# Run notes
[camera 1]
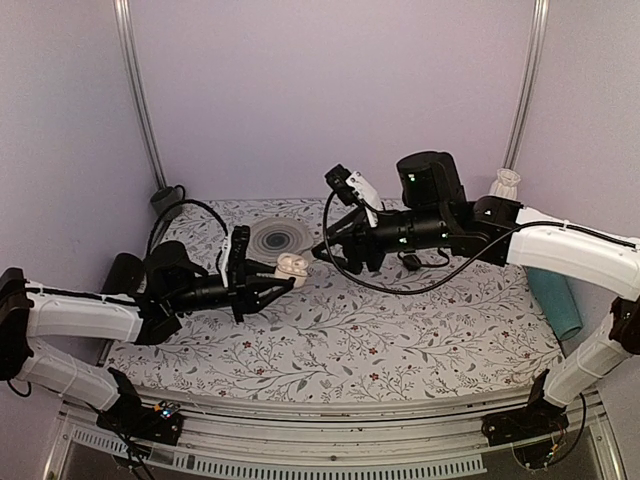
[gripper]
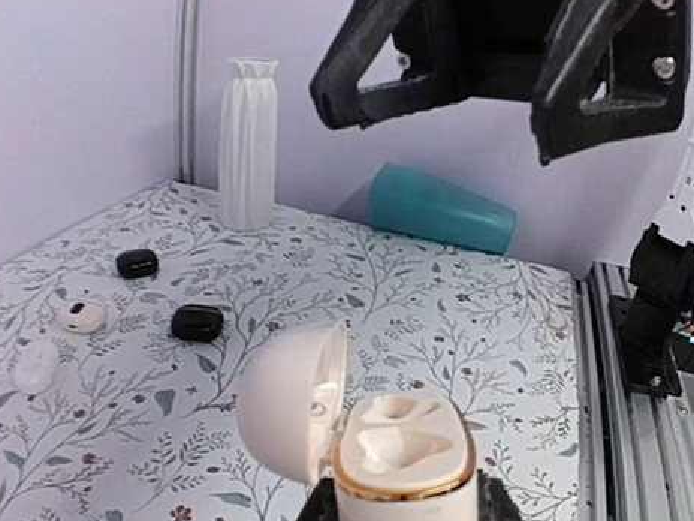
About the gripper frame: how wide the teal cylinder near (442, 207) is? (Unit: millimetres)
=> 87 mm or so.
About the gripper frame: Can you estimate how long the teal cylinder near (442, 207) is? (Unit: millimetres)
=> Best guess, 217 mm.
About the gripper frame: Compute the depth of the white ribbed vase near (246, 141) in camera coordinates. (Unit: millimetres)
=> 651 mm, roughly.
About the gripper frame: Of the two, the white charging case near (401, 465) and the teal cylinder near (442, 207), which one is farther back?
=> The teal cylinder is deeper.
